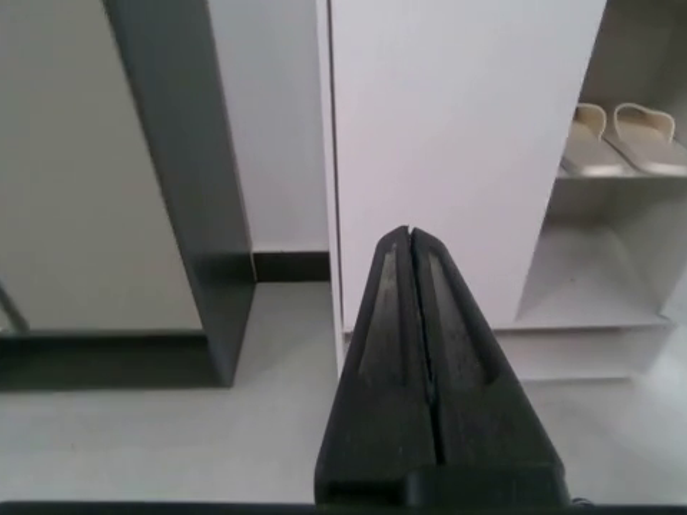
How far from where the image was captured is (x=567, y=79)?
1.252 ft

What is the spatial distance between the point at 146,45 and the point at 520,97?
0.324m

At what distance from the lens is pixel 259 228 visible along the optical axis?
753 mm

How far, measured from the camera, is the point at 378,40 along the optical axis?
1.222 ft

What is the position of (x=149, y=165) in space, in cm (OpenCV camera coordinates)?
(-17.8, -8.5, 44.2)

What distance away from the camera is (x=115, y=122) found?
417 mm

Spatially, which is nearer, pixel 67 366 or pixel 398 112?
pixel 398 112

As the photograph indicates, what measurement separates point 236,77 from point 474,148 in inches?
13.69

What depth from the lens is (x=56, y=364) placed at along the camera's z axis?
2.159 ft

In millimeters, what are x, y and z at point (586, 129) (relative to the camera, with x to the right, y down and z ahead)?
(288, -152, 537)

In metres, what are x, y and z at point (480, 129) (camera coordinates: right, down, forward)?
(0.122, -0.114, 0.411)

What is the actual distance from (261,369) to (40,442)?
0.908ft

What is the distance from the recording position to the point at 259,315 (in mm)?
741

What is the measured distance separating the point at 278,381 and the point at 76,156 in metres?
0.373

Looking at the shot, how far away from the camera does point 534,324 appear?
564 mm

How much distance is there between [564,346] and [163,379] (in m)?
0.547

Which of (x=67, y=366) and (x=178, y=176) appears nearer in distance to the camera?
(x=178, y=176)

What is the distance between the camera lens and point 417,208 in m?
0.469

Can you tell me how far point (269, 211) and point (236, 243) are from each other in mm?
81

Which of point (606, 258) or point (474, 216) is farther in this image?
point (606, 258)

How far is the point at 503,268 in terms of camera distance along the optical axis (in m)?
0.505
